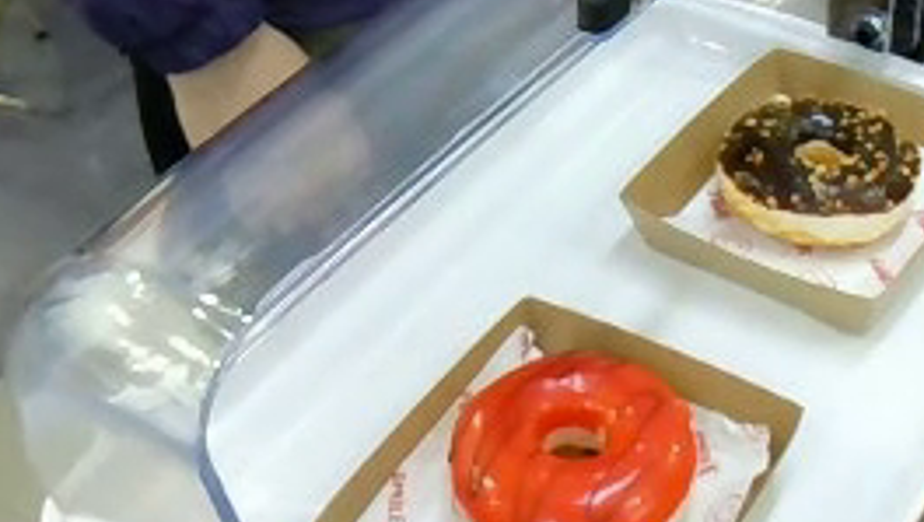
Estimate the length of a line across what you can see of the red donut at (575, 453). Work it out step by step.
Actual size ≈ 8.8 cm
Endpoints: (453, 462), (694, 462)
Apparent size = 694 - 453 = 241 px
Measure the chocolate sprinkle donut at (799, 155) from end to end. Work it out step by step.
Actual size ≈ 9.2 cm
Endpoints: (723, 146), (918, 168)
Apparent size = √((918 - 723)² + (168 - 146)²) = 196 px
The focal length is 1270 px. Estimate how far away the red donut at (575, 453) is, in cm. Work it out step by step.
Distance = focal length · actual size / apparent size = 1270 · 8.8 / 241 = 46.4 cm
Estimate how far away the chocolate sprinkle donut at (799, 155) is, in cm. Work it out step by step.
Distance = focal length · actual size / apparent size = 1270 · 9.2 / 196 = 59.6 cm
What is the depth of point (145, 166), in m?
2.103
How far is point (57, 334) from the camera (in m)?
0.345
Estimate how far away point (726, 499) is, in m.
0.478
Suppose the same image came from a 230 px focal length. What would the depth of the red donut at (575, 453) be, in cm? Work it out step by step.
Distance = focal length · actual size / apparent size = 230 · 8.8 / 241 = 8.4 cm
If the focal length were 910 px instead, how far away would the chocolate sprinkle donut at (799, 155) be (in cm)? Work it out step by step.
Distance = focal length · actual size / apparent size = 910 · 9.2 / 196 = 42.7 cm
